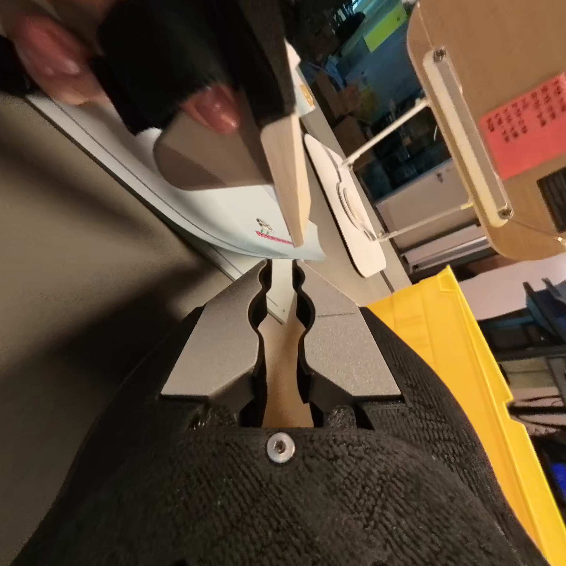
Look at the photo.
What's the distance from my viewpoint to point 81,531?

It's roughly 0.040 m from the lens.

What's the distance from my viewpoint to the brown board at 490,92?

It's roughly 0.268 m from the lens.

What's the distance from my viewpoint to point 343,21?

It's roughly 4.068 m from the lens.

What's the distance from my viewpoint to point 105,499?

It's roughly 0.043 m from the lens.

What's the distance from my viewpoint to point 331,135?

It's roughly 0.468 m from the lens.

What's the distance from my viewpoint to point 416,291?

It's roughly 0.211 m from the lens.

